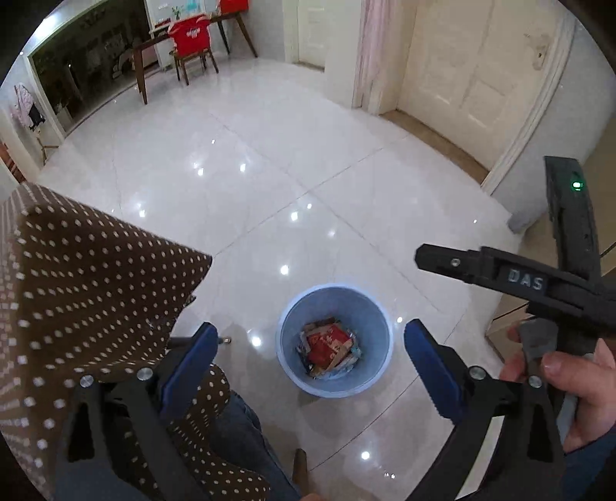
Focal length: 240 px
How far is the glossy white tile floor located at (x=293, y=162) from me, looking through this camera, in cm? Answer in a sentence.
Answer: Seen from the camera, the glossy white tile floor located at (x=293, y=162) lies at a depth of 109.5 centimeters.
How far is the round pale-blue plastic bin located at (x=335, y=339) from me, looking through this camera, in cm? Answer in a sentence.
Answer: Seen from the camera, the round pale-blue plastic bin located at (x=335, y=339) lies at a depth of 61.9 centimeters.
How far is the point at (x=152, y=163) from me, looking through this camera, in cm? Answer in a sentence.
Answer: Seen from the camera, the point at (x=152, y=163) lies at a depth of 115.8 centimeters.
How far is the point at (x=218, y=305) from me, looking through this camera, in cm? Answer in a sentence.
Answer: Seen from the camera, the point at (x=218, y=305) lies at a depth of 77.3 centimeters.
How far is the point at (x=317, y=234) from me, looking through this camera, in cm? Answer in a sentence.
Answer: Seen from the camera, the point at (x=317, y=234) lies at a depth of 90.4 centimeters.
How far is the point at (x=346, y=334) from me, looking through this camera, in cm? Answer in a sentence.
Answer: Seen from the camera, the point at (x=346, y=334) lies at a depth of 63.2 centimeters.
